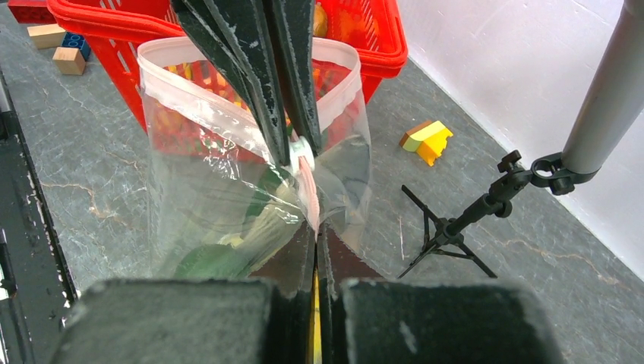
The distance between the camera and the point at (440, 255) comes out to 480 millimeters.
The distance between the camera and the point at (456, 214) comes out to 525 millimeters.
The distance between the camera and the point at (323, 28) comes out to 636 millimeters.
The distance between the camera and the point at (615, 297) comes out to 500 millimeters.
